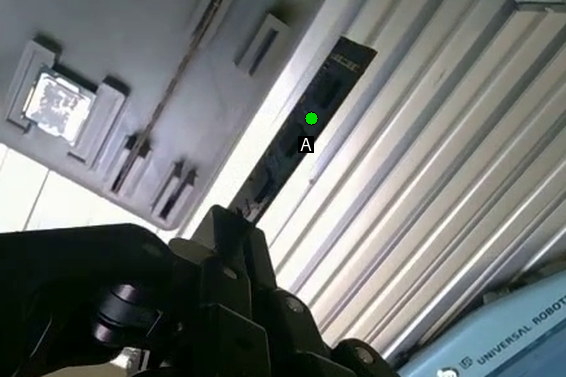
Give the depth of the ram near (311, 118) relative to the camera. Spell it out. fourteen centimetres
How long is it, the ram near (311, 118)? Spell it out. six centimetres
